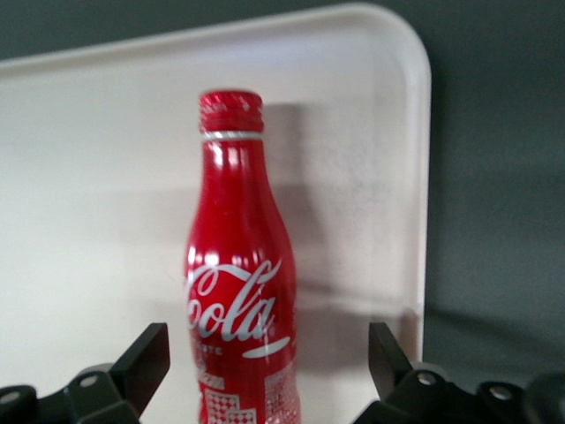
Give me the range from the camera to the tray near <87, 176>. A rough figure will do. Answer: 230 millimetres.
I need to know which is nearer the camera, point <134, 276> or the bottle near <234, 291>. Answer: The bottle near <234, 291>.
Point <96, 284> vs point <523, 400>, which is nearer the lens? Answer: Point <523, 400>.
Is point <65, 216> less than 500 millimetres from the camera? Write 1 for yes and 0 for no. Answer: 1
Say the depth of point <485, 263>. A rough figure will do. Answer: 165 millimetres.
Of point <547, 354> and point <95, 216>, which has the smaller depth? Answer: Point <547, 354>.
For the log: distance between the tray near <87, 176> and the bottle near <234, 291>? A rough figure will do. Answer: 152 millimetres.
